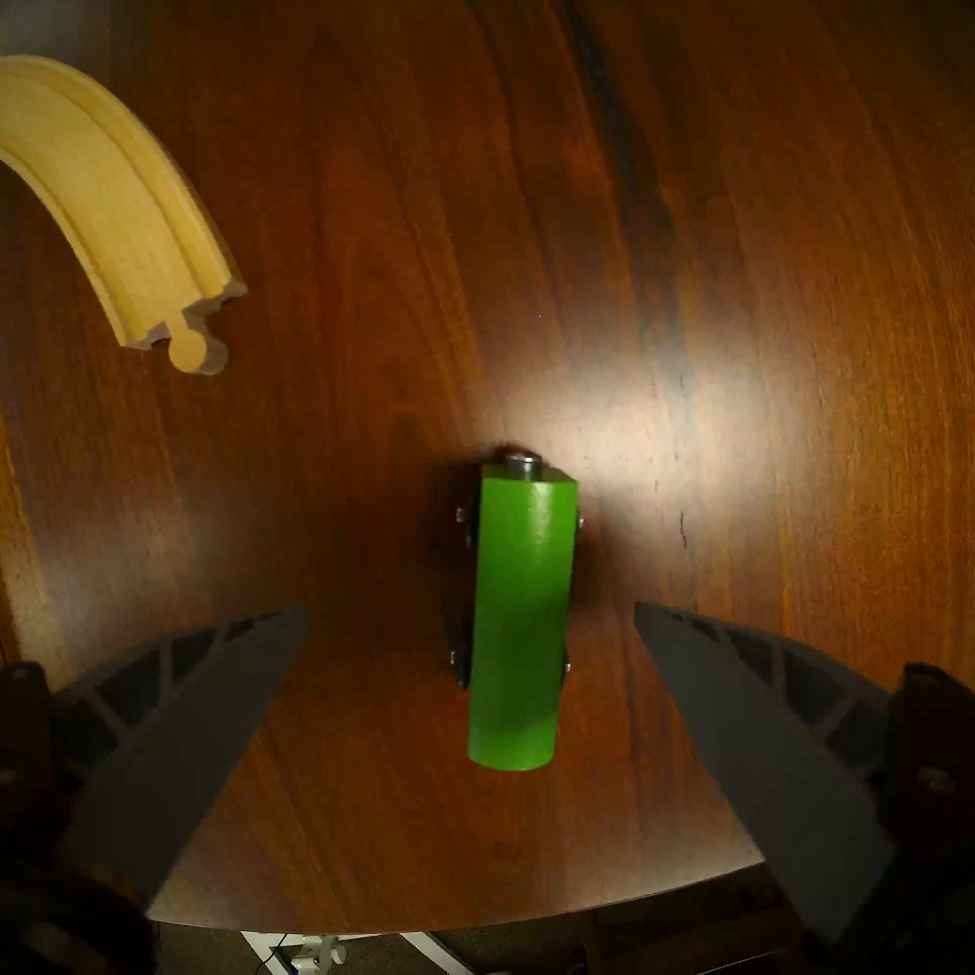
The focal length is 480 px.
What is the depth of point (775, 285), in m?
0.13
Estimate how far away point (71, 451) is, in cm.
14.2
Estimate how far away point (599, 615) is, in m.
0.14
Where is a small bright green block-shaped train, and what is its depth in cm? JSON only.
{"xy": [521, 613], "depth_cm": 10.5}
